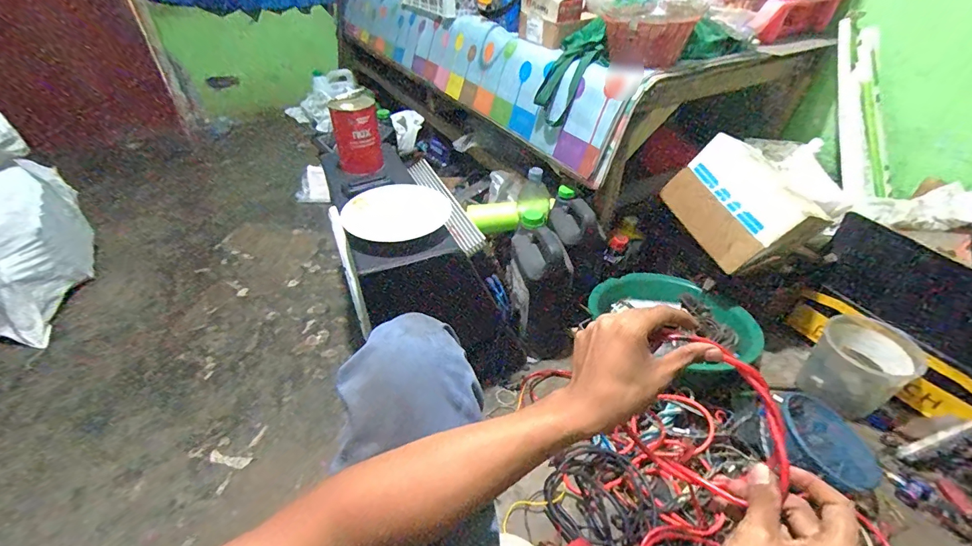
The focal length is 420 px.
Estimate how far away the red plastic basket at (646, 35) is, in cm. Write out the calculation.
Edges: (606, 31), (702, 15)
Real size ≈ 20.7 cm
Apparent size = √((702 − 606)² + (31 − 15)²) = 97 px
Depth = focal length × real size / apparent size = 420 × 20.7 / 97 = 89.6 cm
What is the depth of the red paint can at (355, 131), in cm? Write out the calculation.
Edges: (349, 91), (364, 175)
Real size ≈ 19.3 cm
Apparent size = √((364 − 349)² + (175 − 91)²) = 85 px
Depth = focal length × real size / apparent size = 420 × 19.3 / 85 = 95.4 cm
